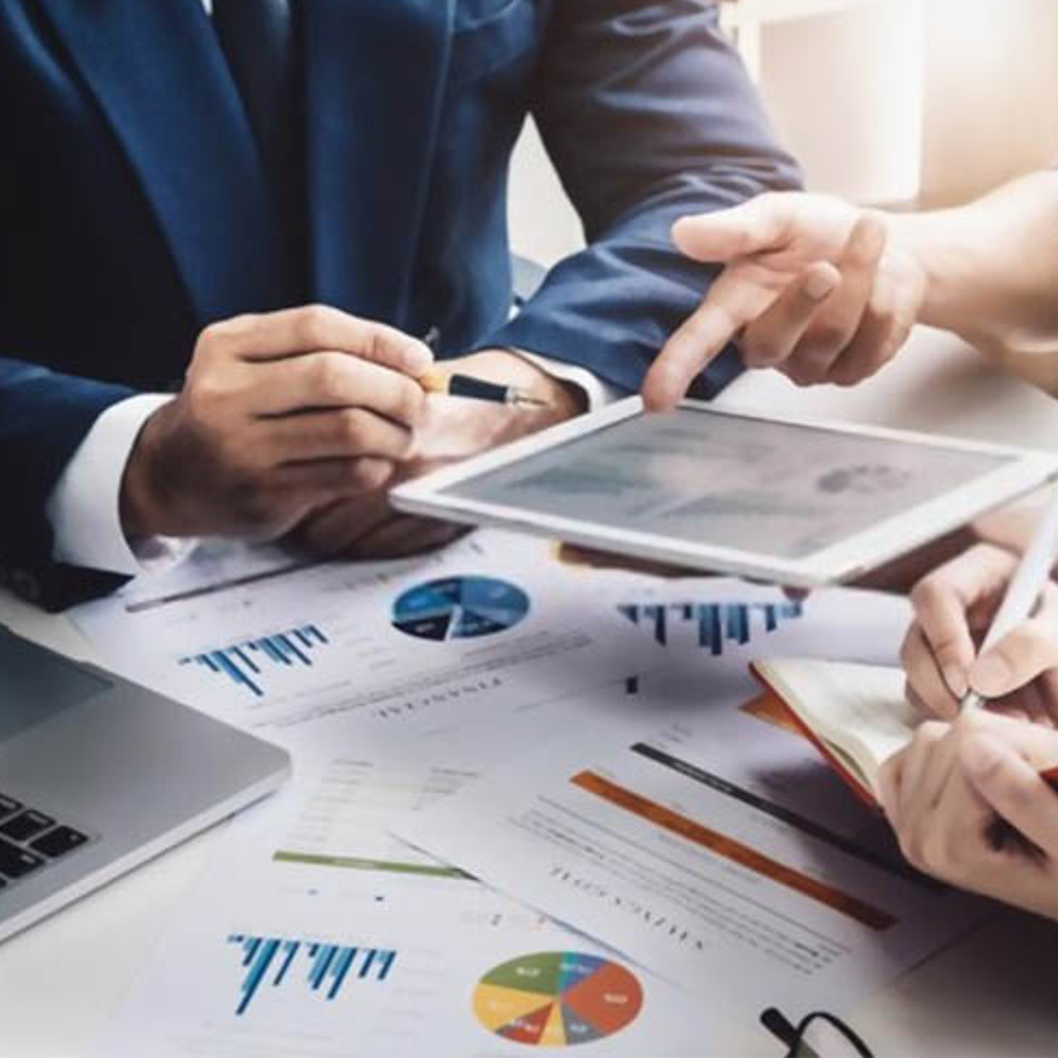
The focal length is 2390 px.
the white tablet observed depth = 89.3 cm
farthest of the white pen located at [1046, 546] and pixel [600, 355] = Pixel [600, 355]
the white shirt cuff located at [101, 498] observed depth = 100.3 cm
closer to viewer pixel [507, 622] vs the white paper document located at [704, 850] = The white paper document located at [704, 850]
the white tablet located at [731, 489] ↔ the white shirt cuff located at [101, 498] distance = 28.3 cm
pixel [529, 348] camera distance = 106.3 cm
